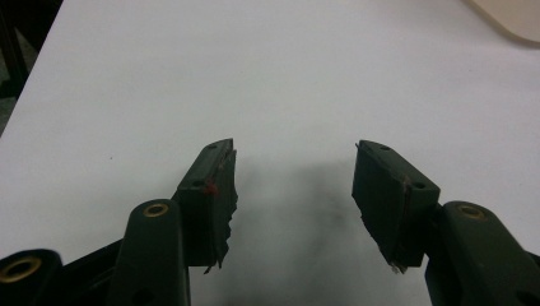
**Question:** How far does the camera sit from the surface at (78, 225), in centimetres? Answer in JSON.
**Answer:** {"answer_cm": 11.1}

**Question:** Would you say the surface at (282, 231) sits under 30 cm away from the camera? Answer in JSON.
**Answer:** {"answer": true}

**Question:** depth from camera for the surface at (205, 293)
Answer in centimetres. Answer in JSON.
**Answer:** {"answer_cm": 9.7}

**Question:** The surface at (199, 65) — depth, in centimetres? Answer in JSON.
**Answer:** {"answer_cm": 16.3}

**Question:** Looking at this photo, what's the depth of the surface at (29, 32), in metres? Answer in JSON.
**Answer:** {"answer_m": 1.004}

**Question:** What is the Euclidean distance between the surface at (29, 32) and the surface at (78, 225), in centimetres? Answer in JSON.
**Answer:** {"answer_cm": 128.6}

